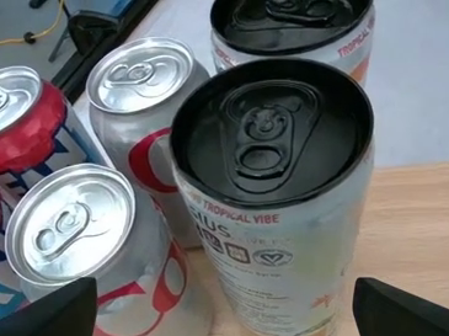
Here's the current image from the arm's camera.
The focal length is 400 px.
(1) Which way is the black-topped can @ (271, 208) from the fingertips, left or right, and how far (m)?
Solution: Right: 0.010 m.
